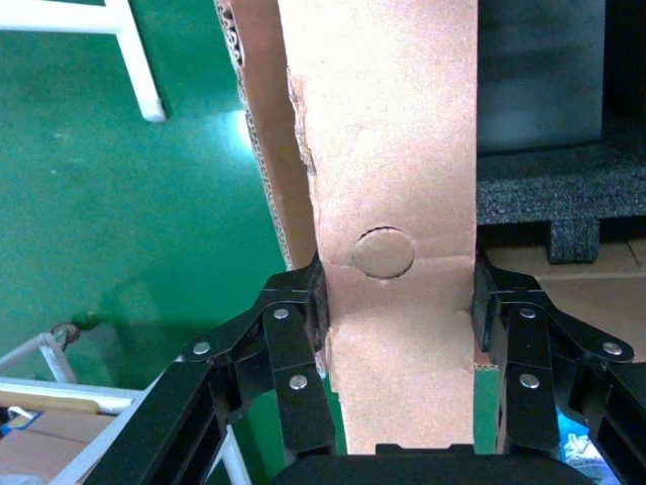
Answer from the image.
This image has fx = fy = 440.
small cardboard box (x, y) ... <390, 182>
